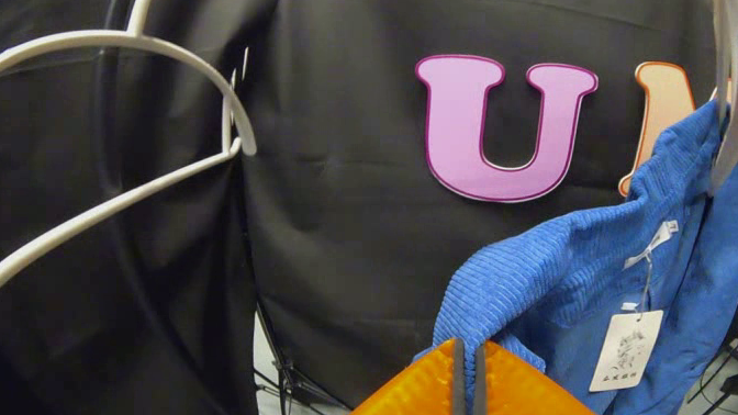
Is it more than 13 inches from the camera to point (336, 313)?
[A] No
[B] Yes
Answer: B
Is it more than 50 inches from the camera to the black cloth wall seen at (336, 113)?
[A] Yes
[B] No
Answer: B
Is it more than 40 inches from the camera to point (577, 69)?
[A] No
[B] Yes
Answer: A
Is it more than 9 inches from the camera to point (672, 32)?
[A] Yes
[B] No
Answer: A
Is it more than 20 inches from the camera to point (252, 251)?
[A] Yes
[B] No
Answer: A
Is it more than 60 inches from the camera to point (347, 155)?
[A] Yes
[B] No
Answer: B
what depth is point (423, 111) at
[A] 41.5 inches
[B] 22.4 inches
[C] 12.1 inches
Answer: B
6 inches: is point (406, 410) farther than that from the camera?
[A] No
[B] Yes
Answer: A
